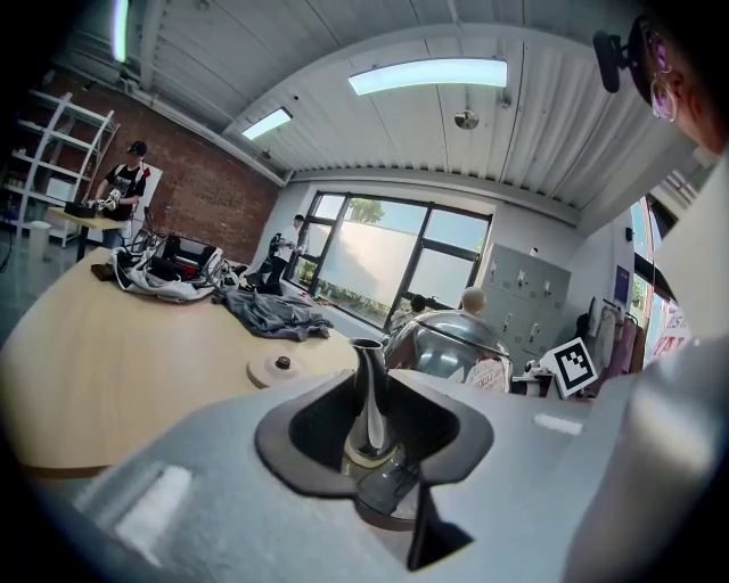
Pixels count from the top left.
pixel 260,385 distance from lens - 0.28 m
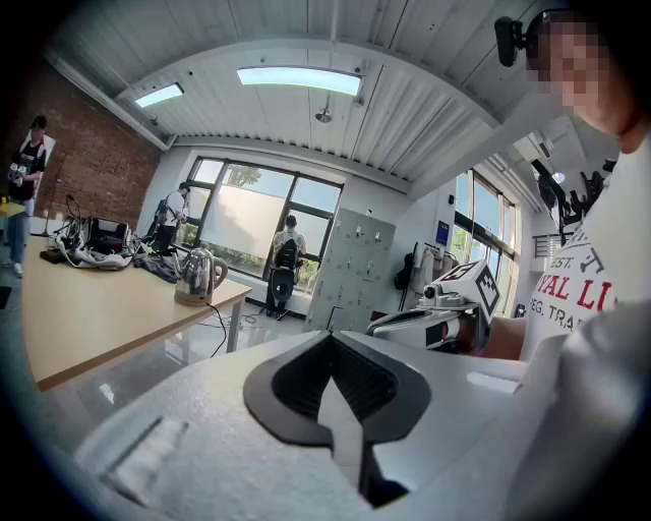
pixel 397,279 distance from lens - 2.45 m
